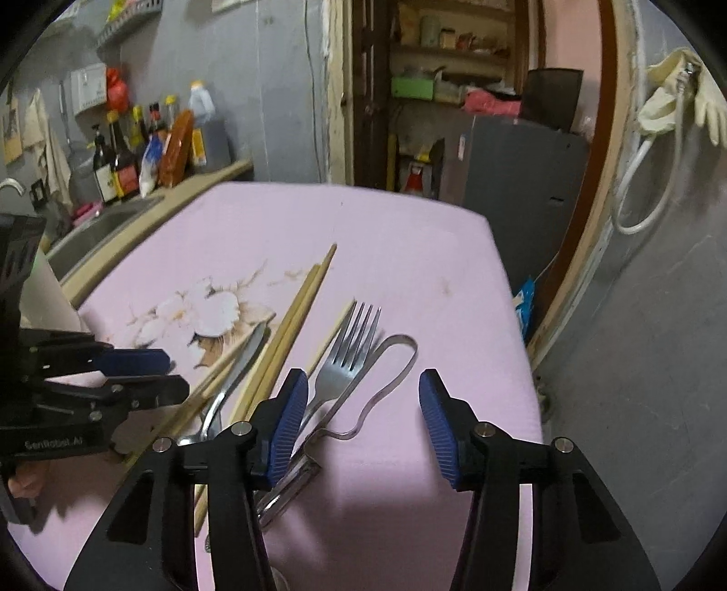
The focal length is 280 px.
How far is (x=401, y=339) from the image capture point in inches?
7.64

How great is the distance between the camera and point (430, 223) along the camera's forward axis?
324mm

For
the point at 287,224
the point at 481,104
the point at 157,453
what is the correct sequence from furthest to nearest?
the point at 481,104 > the point at 287,224 > the point at 157,453

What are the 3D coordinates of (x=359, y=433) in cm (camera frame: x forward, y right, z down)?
(14.6, 0.0, 7.3)

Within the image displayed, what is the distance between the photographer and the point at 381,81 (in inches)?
41.47

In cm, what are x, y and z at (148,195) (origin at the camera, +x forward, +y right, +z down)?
(50.7, -52.5, -26.8)

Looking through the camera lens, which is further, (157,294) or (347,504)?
(157,294)

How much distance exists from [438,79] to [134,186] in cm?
165.6

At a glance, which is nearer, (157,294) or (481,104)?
(157,294)

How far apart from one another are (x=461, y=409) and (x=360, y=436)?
0.258 ft

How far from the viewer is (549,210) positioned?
0.863 m

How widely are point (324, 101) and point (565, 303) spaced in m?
0.876

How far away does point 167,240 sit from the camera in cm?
31.7

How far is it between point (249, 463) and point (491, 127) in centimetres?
101.9

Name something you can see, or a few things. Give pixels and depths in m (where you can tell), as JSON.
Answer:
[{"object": "doorway", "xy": [455, 91], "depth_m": 1.261}, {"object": "fork", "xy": [350, 359], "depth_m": 0.181}, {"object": "sink", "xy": [96, 227]}, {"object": "peeler", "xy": [386, 378], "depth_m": 0.173}]

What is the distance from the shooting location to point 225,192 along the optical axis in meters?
0.409

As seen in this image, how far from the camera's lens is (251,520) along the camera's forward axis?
0.143 ft

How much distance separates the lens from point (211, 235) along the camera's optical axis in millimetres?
311
